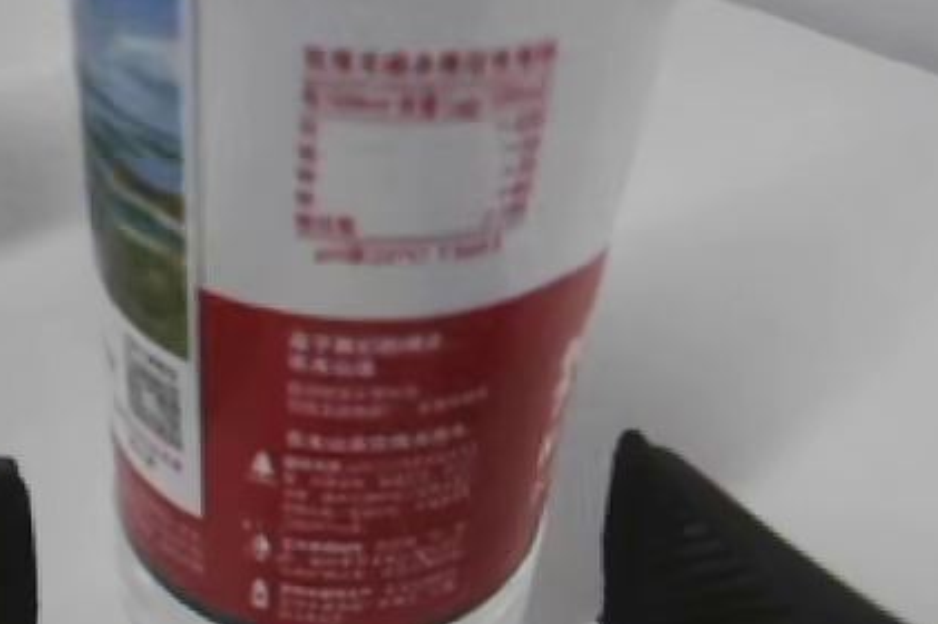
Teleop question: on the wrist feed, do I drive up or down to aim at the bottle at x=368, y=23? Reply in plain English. Up, toward the bottle at x=368, y=23.
